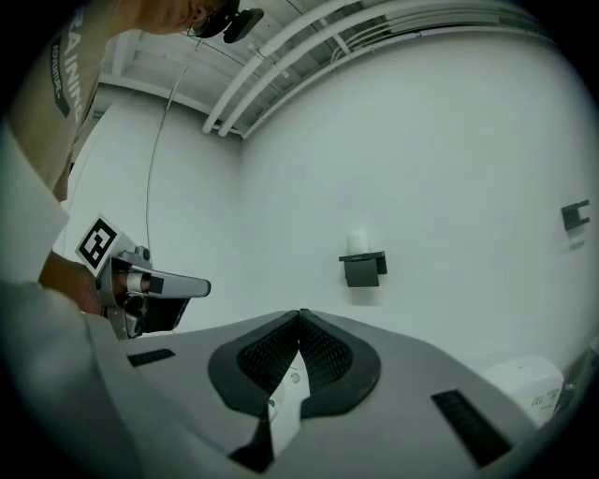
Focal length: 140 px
range to pixel (238, 212):
51.7 in
the black holder at pixel (362, 269) z distance from camera:
20.6 in
range to pixel (291, 133):
38.2 in
the white toilet paper roll at pixel (357, 242) observed depth:
21.1 in
